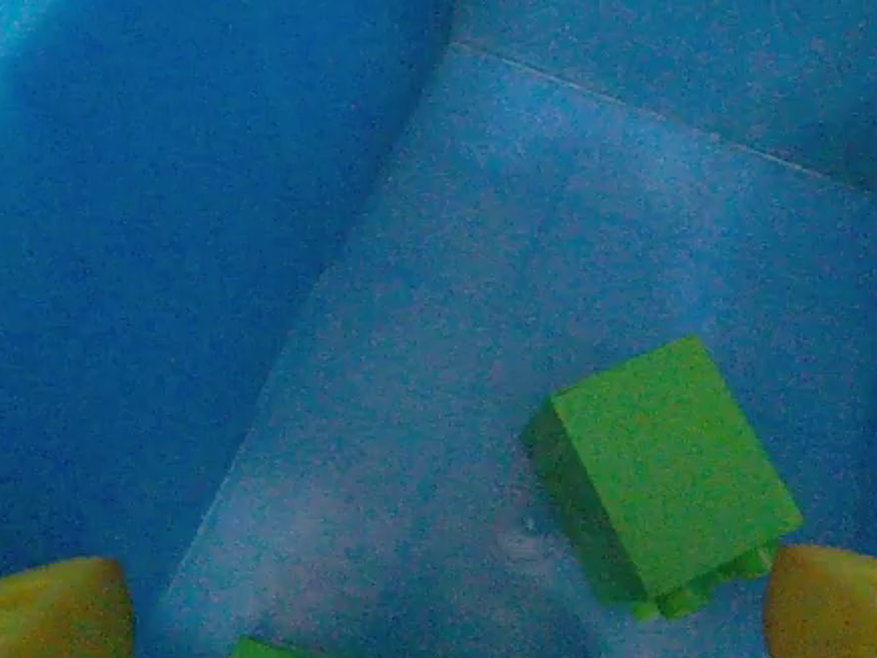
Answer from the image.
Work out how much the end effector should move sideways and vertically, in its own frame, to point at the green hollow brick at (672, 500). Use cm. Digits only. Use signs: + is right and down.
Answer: (4.2, 2.3)
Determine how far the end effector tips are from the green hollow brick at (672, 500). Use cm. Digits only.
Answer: 6.4
